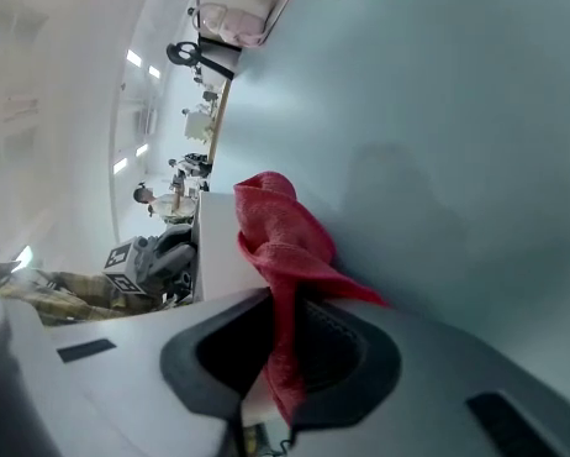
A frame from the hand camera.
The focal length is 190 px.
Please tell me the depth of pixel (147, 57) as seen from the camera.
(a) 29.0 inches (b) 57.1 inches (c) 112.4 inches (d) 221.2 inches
(c)
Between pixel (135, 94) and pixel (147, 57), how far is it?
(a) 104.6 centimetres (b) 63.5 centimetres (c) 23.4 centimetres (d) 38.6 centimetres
(a)
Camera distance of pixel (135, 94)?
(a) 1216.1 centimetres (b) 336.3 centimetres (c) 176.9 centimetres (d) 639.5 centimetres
(b)
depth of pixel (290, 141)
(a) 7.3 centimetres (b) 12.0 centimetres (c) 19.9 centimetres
(c)
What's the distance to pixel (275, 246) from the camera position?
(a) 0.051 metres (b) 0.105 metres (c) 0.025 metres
(b)
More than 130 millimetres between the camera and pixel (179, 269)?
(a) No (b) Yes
(b)
